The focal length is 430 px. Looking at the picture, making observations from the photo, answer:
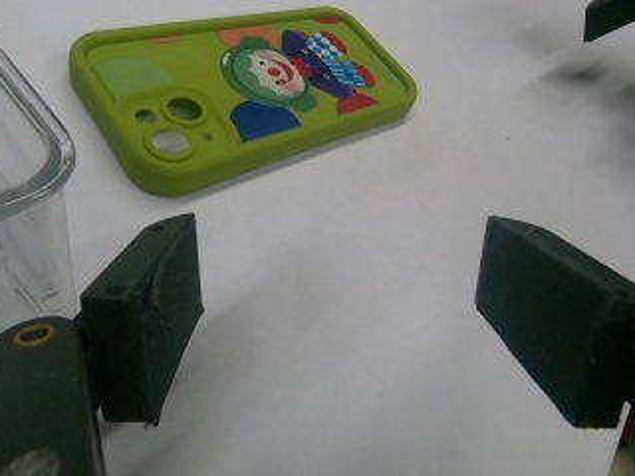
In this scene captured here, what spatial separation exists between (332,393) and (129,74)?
0.465 ft

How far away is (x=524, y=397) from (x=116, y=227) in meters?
0.160

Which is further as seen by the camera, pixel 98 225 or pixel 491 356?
pixel 491 356

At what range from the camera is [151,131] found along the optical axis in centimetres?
15.3

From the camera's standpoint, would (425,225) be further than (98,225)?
Yes

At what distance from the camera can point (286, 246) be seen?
0.161m

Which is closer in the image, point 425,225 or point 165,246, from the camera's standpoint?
point 165,246

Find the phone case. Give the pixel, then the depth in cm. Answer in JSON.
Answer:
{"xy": [247, 84], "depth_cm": 18.6}

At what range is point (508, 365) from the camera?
0.170 m

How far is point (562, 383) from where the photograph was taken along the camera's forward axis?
0.080 m

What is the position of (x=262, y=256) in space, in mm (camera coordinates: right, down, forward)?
(-20, 7, 155)

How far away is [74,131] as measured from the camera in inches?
6.02

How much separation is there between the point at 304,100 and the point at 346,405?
0.424 ft

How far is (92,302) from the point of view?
0.216 feet

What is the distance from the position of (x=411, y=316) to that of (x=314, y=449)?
0.062 m

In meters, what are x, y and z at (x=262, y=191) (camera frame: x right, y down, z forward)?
(-0.022, -0.019, 0.170)

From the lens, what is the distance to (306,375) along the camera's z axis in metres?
0.138

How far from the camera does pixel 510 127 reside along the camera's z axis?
0.265 meters
